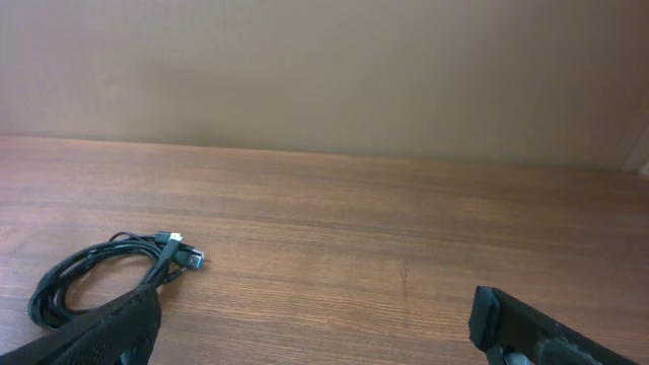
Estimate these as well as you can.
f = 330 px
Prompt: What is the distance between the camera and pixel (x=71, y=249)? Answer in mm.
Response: From where the picture was taken, pixel (x=71, y=249) is about 378 millimeters away.

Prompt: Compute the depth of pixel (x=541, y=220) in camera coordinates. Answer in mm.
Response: The picture puts pixel (x=541, y=220) at a depth of 456 millimeters.

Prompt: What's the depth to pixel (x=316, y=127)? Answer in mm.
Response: The camera is separated from pixel (x=316, y=127) by 624 millimeters.

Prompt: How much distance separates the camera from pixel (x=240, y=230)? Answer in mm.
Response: The picture puts pixel (x=240, y=230) at a depth of 419 millimeters.

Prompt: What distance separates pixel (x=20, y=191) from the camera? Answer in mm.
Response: Looking through the camera, pixel (x=20, y=191) is about 489 millimeters away.

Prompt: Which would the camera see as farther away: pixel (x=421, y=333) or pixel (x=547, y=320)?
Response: Looking at pixel (x=421, y=333) and pixel (x=547, y=320), the one further back is pixel (x=421, y=333).

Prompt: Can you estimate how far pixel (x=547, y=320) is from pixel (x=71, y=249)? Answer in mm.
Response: From pixel (x=71, y=249) to pixel (x=547, y=320) it is 460 millimeters.

